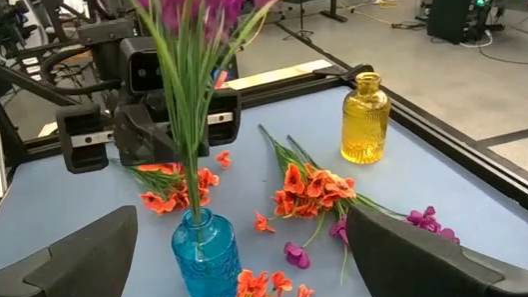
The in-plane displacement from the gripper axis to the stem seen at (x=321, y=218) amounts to 120 mm right and 151 mm down.
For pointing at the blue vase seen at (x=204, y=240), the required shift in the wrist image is down.
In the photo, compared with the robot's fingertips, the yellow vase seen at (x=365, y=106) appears higher.
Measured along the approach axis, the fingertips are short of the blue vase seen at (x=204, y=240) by 165 mm.
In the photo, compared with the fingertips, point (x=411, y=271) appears lower.
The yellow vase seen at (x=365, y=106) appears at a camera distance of 454 mm.
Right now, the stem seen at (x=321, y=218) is 331 mm from the gripper tips.
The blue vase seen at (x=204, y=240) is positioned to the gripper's left.
